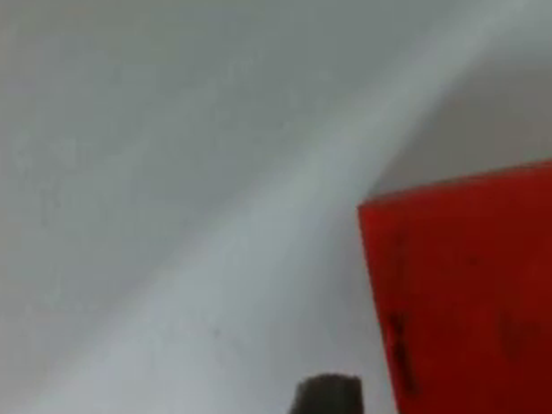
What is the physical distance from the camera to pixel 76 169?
164 millimetres

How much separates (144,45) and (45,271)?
0.04 m

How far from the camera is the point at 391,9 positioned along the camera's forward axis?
160 mm

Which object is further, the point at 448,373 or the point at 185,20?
the point at 185,20

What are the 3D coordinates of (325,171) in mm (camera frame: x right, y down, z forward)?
(7, -5, 161)

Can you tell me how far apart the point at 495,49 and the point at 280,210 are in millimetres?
40

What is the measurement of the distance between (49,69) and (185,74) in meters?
0.02

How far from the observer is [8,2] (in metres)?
0.17

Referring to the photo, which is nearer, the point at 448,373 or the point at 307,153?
the point at 448,373

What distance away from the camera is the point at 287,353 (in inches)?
6.36

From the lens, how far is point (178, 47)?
0.534ft

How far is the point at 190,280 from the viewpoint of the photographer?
16.3 centimetres

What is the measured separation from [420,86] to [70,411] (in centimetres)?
7.0

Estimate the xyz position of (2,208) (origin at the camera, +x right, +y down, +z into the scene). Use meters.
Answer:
(-0.040, 0.000, 0.165)

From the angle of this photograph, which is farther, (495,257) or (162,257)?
(162,257)

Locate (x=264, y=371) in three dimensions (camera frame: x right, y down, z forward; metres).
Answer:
(-0.002, 0.024, 0.162)

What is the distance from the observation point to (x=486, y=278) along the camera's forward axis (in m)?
0.11

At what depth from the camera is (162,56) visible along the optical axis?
0.16 m

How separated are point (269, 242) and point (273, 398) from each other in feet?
0.07

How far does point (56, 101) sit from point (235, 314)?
41 mm

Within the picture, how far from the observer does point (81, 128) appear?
0.539ft
